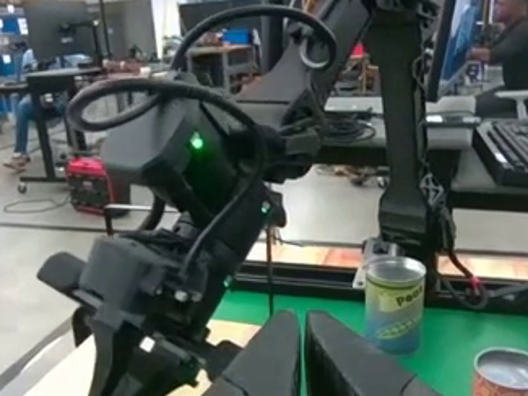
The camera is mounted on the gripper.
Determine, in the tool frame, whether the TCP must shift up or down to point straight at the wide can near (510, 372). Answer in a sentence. For pointing at the wide can near (510, 372), the required vertical shift in the gripper frame is down.
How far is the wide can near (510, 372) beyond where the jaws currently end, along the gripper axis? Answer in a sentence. In the pointing direction, the distance still to close between the jaws and the wide can near (510, 372) is 31.7 centimeters.
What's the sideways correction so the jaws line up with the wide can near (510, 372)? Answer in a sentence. Seen from the wrist camera, the wide can near (510, 372) is offset from the fingertips by 22.6 centimeters to the right.
